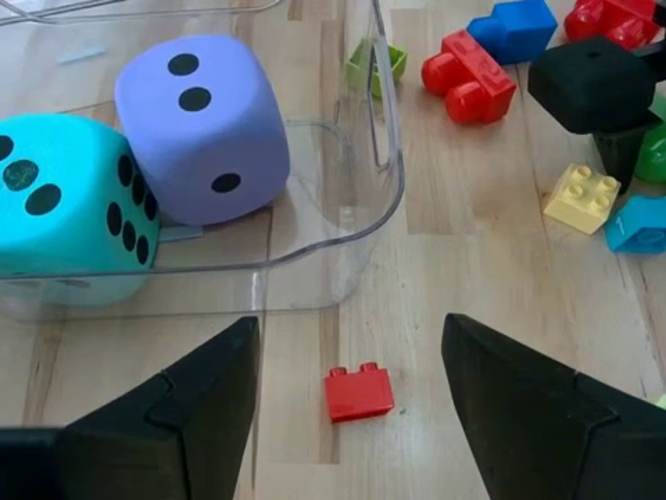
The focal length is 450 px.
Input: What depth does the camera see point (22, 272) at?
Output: 20.7 cm.
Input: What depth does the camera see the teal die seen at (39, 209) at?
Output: 20.0 cm.
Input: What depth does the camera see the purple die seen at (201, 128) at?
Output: 22.2 cm.
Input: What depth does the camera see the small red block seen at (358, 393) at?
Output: 21.7 cm.
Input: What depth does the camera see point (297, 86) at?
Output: 34.7 cm.
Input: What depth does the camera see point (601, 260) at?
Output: 28.4 cm.
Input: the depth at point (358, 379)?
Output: 22.0 cm.
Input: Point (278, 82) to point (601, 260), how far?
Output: 25.8 cm.
